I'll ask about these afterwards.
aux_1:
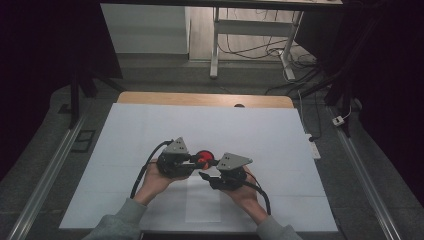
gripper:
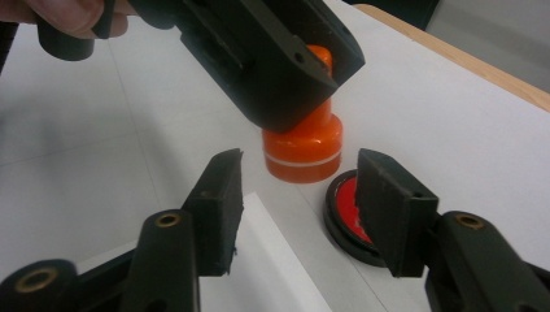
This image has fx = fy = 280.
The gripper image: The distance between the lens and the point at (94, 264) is 156 mm.
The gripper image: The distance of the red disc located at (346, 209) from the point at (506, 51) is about 1673 mm.
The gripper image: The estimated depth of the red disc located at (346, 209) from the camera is 179 mm.
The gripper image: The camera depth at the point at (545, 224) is 197 mm.
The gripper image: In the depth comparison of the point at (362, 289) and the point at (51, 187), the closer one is the point at (362, 289).
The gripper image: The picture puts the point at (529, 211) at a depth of 204 mm.
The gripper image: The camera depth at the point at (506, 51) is 1348 mm.
